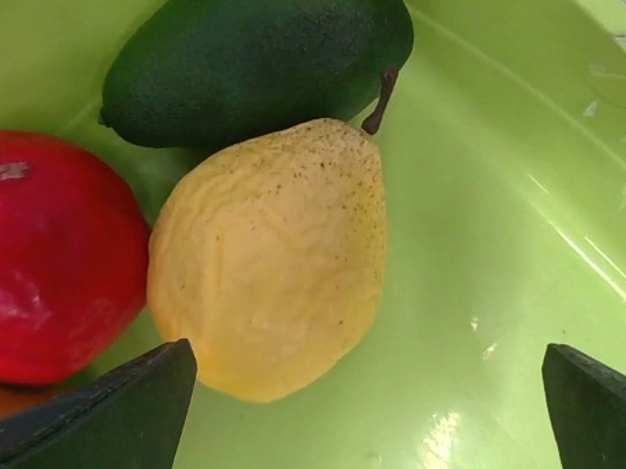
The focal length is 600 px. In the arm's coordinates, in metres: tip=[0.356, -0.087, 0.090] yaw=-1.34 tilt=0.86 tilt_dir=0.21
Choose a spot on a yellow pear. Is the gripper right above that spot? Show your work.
Yellow pear: at (272, 256)
Where the gripper would land: (365, 347)
Offset right in the image ~ -0.024 m
Offset up in the image ~ 0.025 m
Image right, in the arm's axes = (cos(yaw), sin(yaw)) = (cos(-1.34), sin(-1.34)) = (0.229, -0.973)
Image up, in the arm's axes = (-sin(yaw), cos(yaw)) = (0.973, 0.229)
Move = offset right * image right + offset up * image up = -0.024 * (0.229, -0.973) + 0.025 * (0.973, 0.229) = (0.019, 0.029) m
Goal = tip + move = (0.356, -0.087) + (0.019, 0.029) = (0.375, -0.058) m
Distance to move = sqrt(0.019**2 + 0.029**2) = 0.035 m
Lined up (within 0.02 m)? 0.035 >= 0.02, so no
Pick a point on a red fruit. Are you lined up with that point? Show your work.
Red fruit: at (6, 256)
Where the gripper would land: (365, 347)
Offset right in the image ~ -0.091 m
Offset up in the image ~ 0.024 m
Image right, in the arm's axes = (cos(yaw), sin(yaw)) = (cos(-1.34), sin(-1.34)) = (0.229, -0.973)
Image up, in the arm's axes = (-sin(yaw), cos(yaw)) = (0.973, 0.229)
Move = offset right * image right + offset up * image up = -0.091 * (0.229, -0.973) + 0.024 * (0.973, 0.229) = (0.003, 0.094) m
Goal = tip + move = (0.356, -0.087) + (0.003, 0.094) = (0.359, 0.007) m
Distance to move = sqrt(0.003**2 + 0.094**2) = 0.094 m
Lined up (within 0.02 m)? 0.094 >= 0.02, so no
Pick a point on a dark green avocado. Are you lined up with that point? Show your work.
Dark green avocado: at (256, 43)
Where the gripper would land: (365, 347)
Offset right in the image ~ -0.031 m
Offset up in the image ~ 0.085 m
Image right, in the arm's axes = (cos(yaw), sin(yaw)) = (cos(-1.34), sin(-1.34)) = (0.229, -0.973)
Image up, in the arm's axes = (-sin(yaw), cos(yaw)) = (0.973, 0.229)
Move = offset right * image right + offset up * image up = -0.031 * (0.229, -0.973) + 0.085 * (0.973, 0.229) = (0.076, 0.050) m
Goal = tip + move = (0.356, -0.087) + (0.076, 0.050) = (0.432, -0.037) m
Distance to move = sqrt(0.076**2 + 0.050**2) = 0.091 m
Lined up (within 0.02 m)? 0.091 >= 0.02, so no
